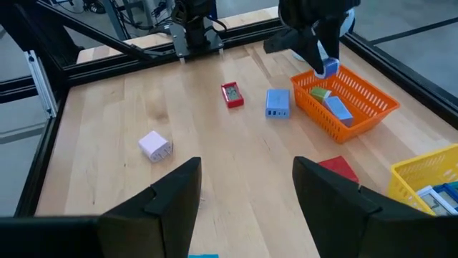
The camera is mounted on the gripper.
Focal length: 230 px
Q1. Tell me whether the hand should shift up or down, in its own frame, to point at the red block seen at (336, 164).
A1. To aim directly at the red block seen at (336, 164), the end effector must shift, in its own frame, down.

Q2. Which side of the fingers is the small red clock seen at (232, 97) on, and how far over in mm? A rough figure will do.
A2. Left 1 millimeter.

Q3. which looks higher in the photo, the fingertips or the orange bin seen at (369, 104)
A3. The orange bin seen at (369, 104) is higher in the photo.

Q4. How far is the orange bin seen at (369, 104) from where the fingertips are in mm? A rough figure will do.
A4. Approx. 406 millimeters.

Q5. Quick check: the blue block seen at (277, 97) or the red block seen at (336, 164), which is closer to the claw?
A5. The red block.

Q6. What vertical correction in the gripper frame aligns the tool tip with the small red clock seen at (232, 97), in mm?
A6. It's 56 millimeters down in the gripper's frame.

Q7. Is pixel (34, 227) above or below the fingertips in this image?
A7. Pixel (34, 227) appears below the fingertips in the image.

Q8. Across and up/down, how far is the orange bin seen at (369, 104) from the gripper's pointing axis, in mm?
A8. You'd move 248 millimeters right and 53 millimeters down.

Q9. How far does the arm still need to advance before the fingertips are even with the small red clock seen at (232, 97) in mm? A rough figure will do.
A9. Approx. 385 millimeters.

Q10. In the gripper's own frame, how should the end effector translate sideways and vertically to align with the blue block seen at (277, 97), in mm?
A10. It's 85 millimeters right and 50 millimeters down in the gripper's frame.

